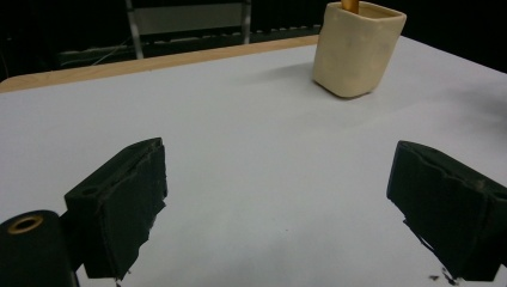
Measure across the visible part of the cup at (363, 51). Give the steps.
Actual span ~ 10.1 cm
Opposite edges: (318, 39), (389, 59)
Span in the image = sqrt((389 - 318)**2 + (59 - 39)**2) = 74 px
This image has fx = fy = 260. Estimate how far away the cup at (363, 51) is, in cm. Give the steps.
Depth = focal length * actual span / span in the image = 260 * 10.1 / 74 = 35.5 cm
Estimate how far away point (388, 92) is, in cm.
40.4
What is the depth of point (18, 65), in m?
1.26
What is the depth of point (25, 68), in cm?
134.4
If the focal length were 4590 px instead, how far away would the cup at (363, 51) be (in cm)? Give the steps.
Depth = focal length * actual span / span in the image = 4590 * 10.1 / 74 = 626.5 cm
